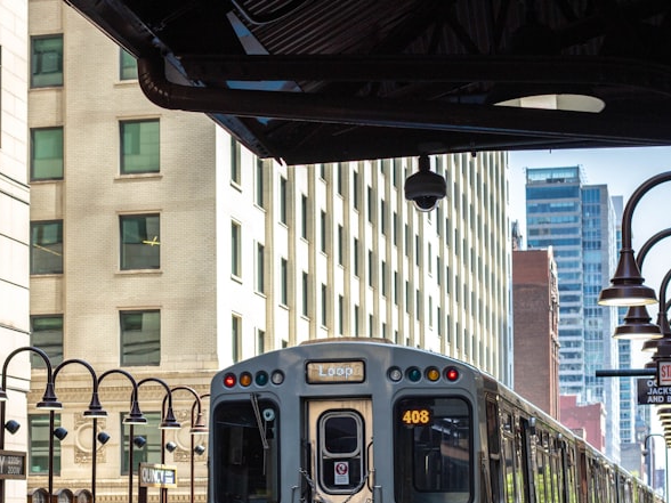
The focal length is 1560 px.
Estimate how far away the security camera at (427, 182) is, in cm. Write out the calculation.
Endpoints: (430, 160), (403, 195)
Physical size ≈ 29.9 cm
Size in pixels = sqrt((430 - 403)^2 + (195 - 160)^2) = 44 px
Depth = focal length * physical size / size in pixels = 1560 * 29.9 / 44 = 1060.1 cm
